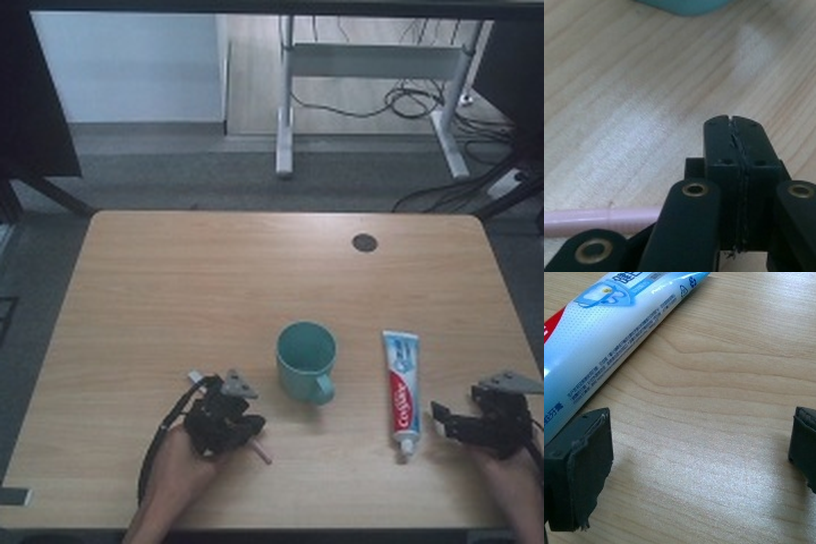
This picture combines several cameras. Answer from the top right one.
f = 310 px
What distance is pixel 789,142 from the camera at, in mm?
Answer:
128 mm
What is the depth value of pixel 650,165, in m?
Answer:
0.120 m
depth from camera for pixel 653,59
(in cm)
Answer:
13.5 cm
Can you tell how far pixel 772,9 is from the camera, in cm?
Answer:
15.0 cm
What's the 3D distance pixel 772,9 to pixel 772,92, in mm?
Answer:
45 mm
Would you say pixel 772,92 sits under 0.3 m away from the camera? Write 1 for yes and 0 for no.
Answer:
1
